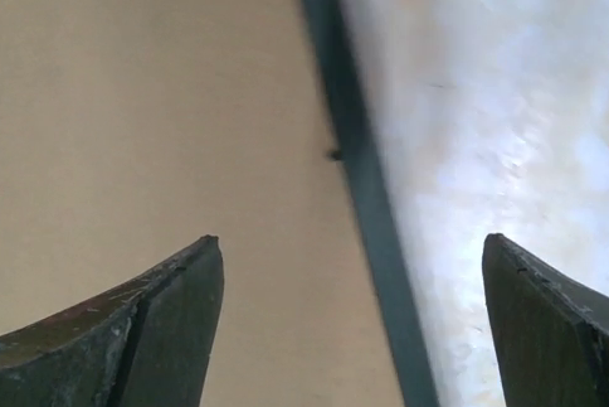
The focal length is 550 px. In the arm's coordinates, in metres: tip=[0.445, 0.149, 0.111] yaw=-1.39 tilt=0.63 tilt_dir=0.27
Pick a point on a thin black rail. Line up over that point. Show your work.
Thin black rail: at (349, 116)
Where the gripper would land: (369, 168)
Gap right in the picture ≈ -0.009 m
Gap up in the picture ≈ 0.023 m
Picture right, in the arm's axes = (cos(yaw), sin(yaw)) = (cos(-1.39), sin(-1.39)) = (0.180, -0.984)
Picture up, in the arm's axes = (-sin(yaw), cos(yaw)) = (0.984, 0.180)
Move = gap right × picture right + gap up × picture up = -0.009 × (0.180, -0.984) + 0.023 × (0.984, 0.180) = (0.021, 0.013) m
Goal = tip + move = (0.445, 0.149) + (0.021, 0.013) = (0.466, 0.162) m
Length of the move = √(0.021² + 0.013²) = 0.025 m
Lined up before moving (within 0.02 m)? 0.025 ≥ 0.02, so no
